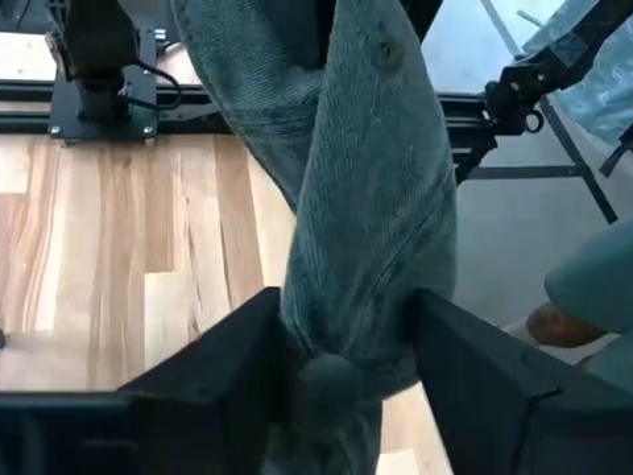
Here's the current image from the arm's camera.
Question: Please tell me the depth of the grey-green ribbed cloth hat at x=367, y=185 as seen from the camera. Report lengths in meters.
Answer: 0.096

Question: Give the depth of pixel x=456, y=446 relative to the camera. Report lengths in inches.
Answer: 3.2

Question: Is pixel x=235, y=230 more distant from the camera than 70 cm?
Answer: no

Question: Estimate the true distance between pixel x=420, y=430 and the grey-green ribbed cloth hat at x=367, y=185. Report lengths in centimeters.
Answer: 43.7

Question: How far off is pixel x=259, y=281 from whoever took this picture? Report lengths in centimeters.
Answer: 50.2

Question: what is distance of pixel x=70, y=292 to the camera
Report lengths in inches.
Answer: 17.7

